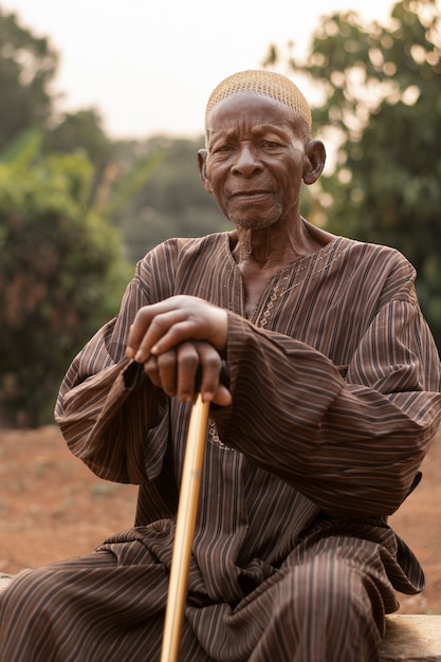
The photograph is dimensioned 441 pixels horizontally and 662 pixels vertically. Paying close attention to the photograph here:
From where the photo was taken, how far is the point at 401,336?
271cm

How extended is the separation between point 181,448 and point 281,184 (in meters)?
0.75

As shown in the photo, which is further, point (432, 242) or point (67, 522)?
point (432, 242)

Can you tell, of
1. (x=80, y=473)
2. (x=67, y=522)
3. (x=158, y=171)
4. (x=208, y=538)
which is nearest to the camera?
(x=208, y=538)

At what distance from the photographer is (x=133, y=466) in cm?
268

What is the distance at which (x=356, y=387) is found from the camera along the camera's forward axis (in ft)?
8.36

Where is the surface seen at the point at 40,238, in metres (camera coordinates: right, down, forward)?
(-1.60, -0.82, 9.58)

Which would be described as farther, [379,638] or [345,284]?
[345,284]

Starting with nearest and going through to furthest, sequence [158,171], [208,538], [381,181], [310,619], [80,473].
[310,619], [208,538], [80,473], [381,181], [158,171]

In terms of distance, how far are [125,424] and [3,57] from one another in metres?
32.5

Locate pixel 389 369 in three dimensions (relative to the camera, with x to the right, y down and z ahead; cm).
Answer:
(42, 10, 265)

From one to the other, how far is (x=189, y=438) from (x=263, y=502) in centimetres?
60

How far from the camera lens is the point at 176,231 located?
120ft

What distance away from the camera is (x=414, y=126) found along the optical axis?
9.25 m

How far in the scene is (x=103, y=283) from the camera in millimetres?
10109

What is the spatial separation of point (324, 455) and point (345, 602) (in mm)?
406

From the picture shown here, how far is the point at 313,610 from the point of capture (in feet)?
7.11

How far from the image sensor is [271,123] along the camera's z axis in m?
2.81

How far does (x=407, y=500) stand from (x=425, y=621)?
12.4 ft

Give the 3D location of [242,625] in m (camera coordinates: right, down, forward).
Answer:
(0.05, 0.67, 2.43)

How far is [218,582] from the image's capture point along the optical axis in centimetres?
256

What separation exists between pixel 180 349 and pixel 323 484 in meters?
0.53

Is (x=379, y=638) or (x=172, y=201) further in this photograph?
(x=172, y=201)
